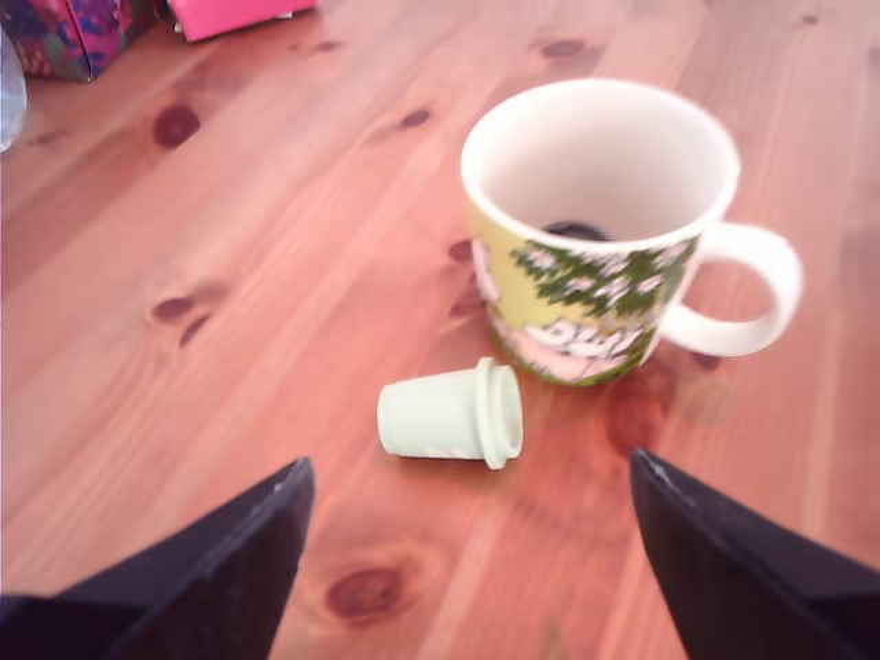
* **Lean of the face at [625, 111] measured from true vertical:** 26 deg
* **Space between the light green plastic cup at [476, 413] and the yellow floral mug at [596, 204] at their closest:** 0.013 m
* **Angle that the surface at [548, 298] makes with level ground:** 86 deg
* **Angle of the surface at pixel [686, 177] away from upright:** 18 deg
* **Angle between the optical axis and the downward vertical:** 38 deg
